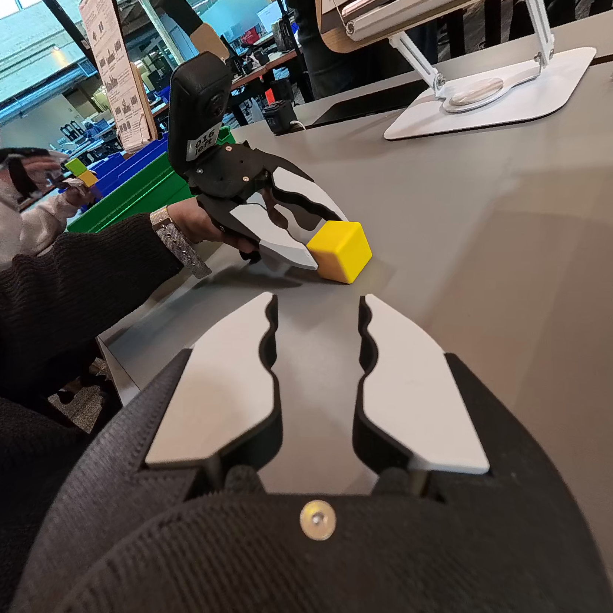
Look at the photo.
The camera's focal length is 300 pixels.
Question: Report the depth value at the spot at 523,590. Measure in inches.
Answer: Approximately 1.6 in.

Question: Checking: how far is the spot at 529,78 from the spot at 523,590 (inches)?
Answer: Approximately 20.8 in.

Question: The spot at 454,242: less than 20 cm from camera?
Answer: No.

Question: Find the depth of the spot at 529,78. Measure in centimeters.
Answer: Approximately 37.0 cm.

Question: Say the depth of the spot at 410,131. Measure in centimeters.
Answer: Approximately 43.2 cm.

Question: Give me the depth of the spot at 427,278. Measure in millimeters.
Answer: Approximately 246 mm.

